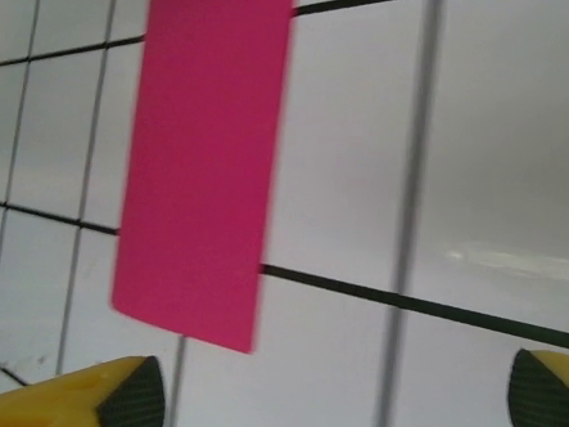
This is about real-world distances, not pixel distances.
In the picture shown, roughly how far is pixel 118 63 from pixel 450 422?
0.776 ft

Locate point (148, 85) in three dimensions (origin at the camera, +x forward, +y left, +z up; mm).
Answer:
(256, 67, 64)

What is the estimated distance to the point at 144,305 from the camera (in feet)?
0.797

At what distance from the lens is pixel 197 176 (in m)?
0.225

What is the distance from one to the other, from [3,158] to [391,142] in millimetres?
307

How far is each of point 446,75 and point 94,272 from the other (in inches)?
8.12

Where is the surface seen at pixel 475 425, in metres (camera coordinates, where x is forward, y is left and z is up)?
(0.138, -0.053, -0.059)

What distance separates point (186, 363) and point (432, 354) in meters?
0.113

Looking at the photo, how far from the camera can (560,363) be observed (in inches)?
3.12

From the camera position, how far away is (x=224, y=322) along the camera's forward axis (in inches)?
8.16

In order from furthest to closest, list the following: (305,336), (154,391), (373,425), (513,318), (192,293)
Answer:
(192,293), (305,336), (373,425), (513,318), (154,391)

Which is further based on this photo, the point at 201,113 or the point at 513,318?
the point at 201,113

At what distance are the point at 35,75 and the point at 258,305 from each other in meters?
0.249

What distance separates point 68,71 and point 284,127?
7.28 inches

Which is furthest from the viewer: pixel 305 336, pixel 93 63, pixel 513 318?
pixel 93 63

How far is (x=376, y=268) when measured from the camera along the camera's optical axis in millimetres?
163

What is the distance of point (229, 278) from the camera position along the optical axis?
0.680 ft

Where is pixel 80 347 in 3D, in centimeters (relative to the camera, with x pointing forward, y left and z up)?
(27.7, 10.7, -7.0)

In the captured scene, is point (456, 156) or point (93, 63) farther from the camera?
point (93, 63)

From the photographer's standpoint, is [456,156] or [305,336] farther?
[305,336]

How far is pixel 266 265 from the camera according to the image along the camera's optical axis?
195 mm

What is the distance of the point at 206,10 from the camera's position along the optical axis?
0.757 feet

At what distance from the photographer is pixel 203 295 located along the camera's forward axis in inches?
8.53
